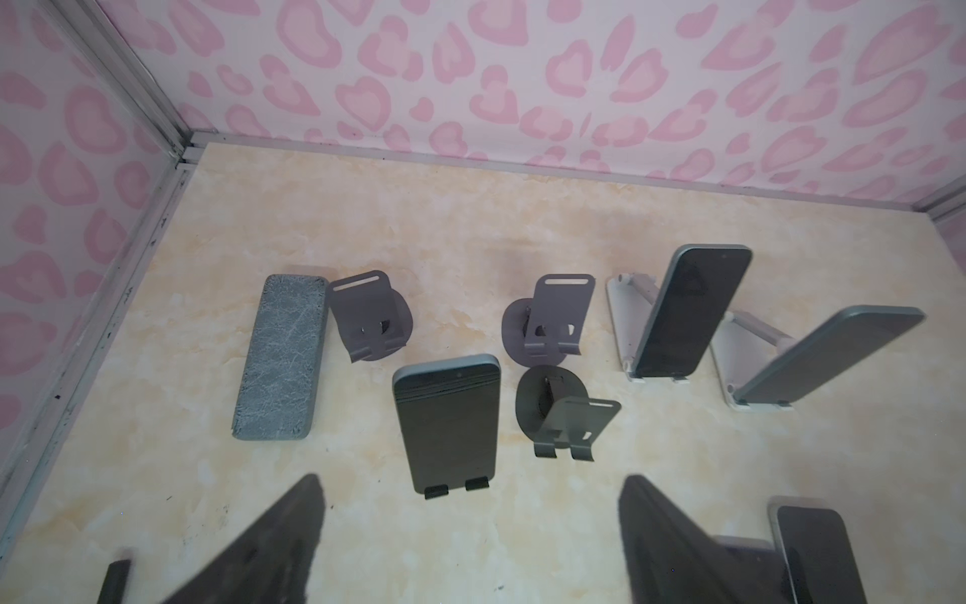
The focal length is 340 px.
- Which way should the end effector shift to line up with the stand @ [561, 420], left or right?
- Right
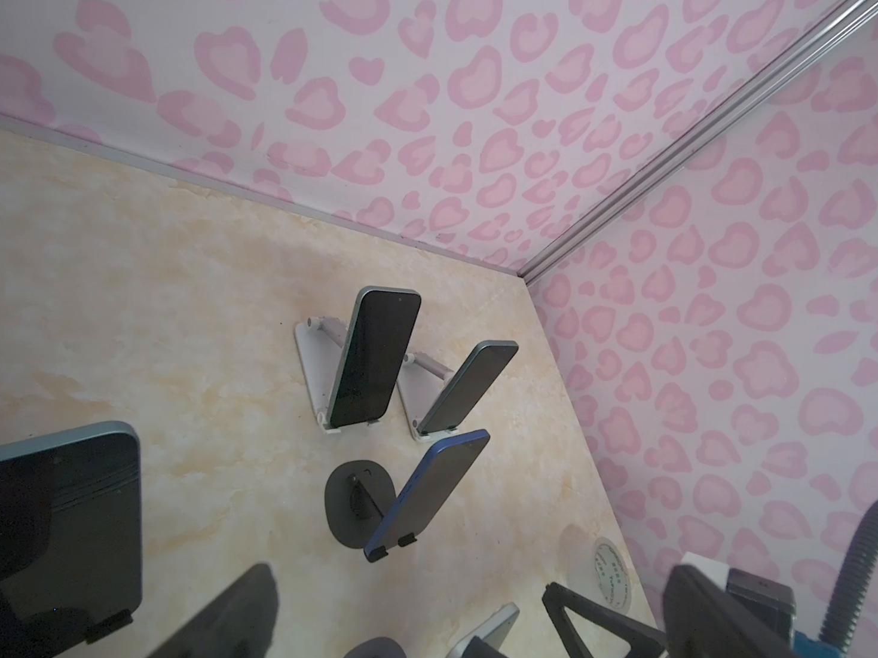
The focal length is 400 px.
- Which way should the end effector shift to line up with the grey round-based phone stand @ [358, 486], left or right?
- Left
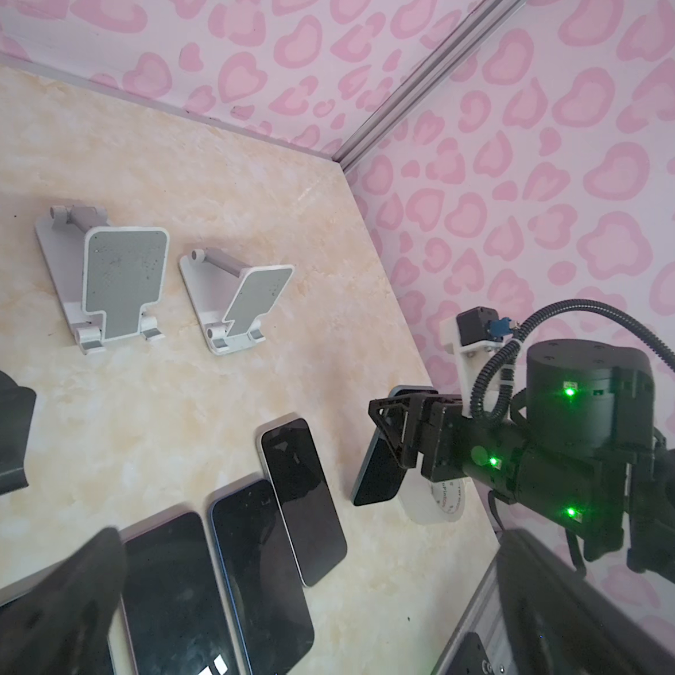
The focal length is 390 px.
- Which way should the end effector shift to line up with the phone @ [272, 619], left or right?
- Left
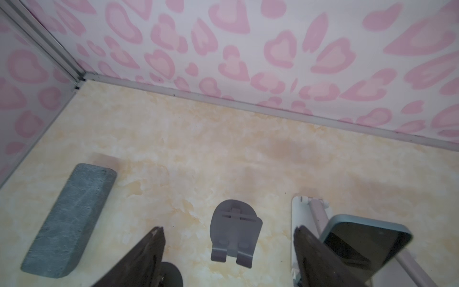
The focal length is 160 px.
- Which way should the end effector shift to line up with the grey block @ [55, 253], left or right?
- Left
